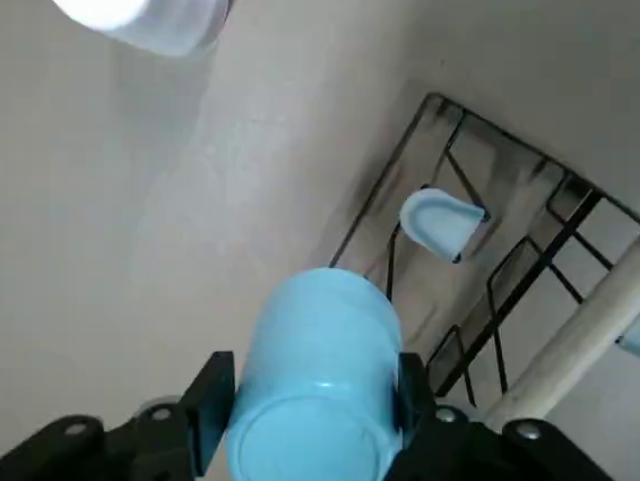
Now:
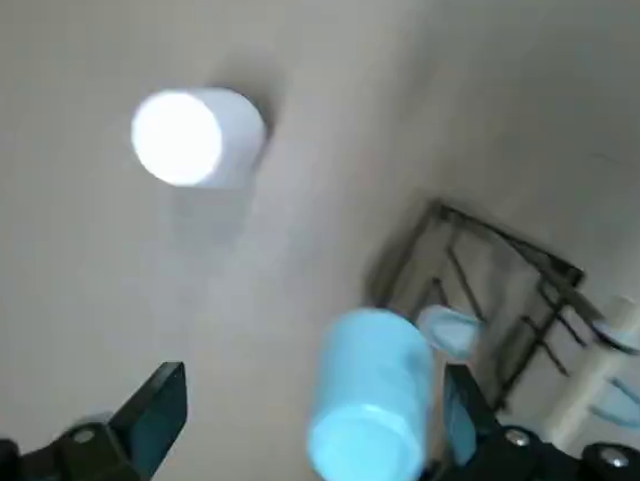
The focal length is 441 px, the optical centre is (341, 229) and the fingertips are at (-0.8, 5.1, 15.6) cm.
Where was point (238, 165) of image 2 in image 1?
[184, 22]
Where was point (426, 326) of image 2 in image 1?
[412, 210]
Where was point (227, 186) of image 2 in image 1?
[176, 55]
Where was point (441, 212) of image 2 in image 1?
[438, 106]
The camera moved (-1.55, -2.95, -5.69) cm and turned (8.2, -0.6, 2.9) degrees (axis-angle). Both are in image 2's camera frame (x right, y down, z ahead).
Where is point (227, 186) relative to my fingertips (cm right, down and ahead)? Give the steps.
In image 1: (176, 55)
Lens distortion: small
Corrected for the turn = (176, 55) rotated by (-8.2, 0.6, -2.9) degrees = (182, 133)
Disparity in y = 133 - 186 = -53 px
Pixels from centre = 133 - 229 = -96 px
Depth = (focal length * move down - pixels from centre * move ahead) / disparity = (441 * (-2.95) - (-96) * (-5.69)) / (-53) = (-1300.95 - 546.24) / (-53) = -1847.19 / (-53) = 34.9 cm
Right of the camera = (x - centre x) * depth / focal length = (227 - 341) * 34.9 / 441 = -9.0 cm
Down from the camera = (y - centre y) * depth / focal length = (186 - 229) * 34.9 / 441 = -3.4 cm
Offset = (right, down, depth) - fingertips = (-9.0, -3.4, 34.9) - (-0.8, 5.1, 15.6) = (-8.2, -8.5, 19.3) cm
Between the fingers? no
